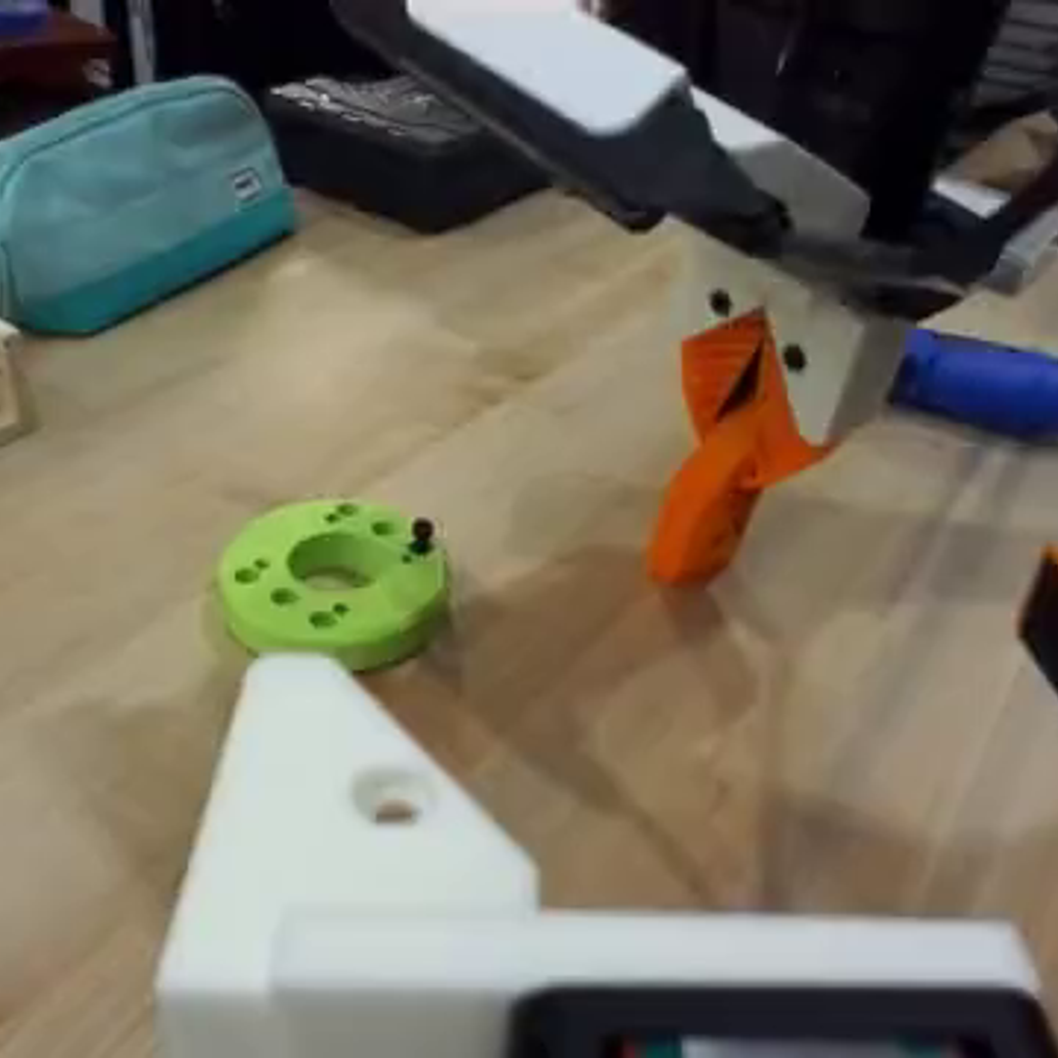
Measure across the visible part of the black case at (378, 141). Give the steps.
True span ≈ 19.1 cm
Edges: (266, 97), (518, 196)
Span in the image = √((518 − 266)² + (196 − 97)²) = 271 px
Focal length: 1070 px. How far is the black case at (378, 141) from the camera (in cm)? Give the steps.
Distance = focal length × true span / span in the image = 1070 × 19.1 / 271 = 75.4 cm
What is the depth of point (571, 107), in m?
0.23
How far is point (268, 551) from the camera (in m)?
0.42
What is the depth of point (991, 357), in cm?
59.0
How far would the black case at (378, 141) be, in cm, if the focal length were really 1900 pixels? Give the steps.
Distance = focal length × true span / span in the image = 1900 × 19.1 / 271 = 133.9 cm
